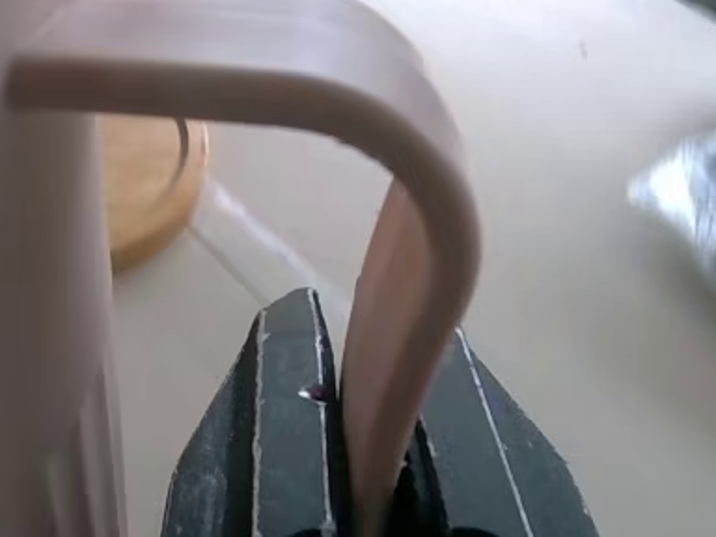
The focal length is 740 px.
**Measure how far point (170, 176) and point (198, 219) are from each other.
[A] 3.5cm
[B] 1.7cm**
B

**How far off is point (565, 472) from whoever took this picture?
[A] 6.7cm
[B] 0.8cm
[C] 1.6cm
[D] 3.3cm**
A

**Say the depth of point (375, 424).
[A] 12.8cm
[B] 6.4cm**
B

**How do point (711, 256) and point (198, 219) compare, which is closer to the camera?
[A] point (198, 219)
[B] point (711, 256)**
A

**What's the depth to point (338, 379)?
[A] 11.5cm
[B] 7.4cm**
B

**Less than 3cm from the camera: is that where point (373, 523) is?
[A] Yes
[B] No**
B

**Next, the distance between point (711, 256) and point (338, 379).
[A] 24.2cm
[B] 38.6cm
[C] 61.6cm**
A

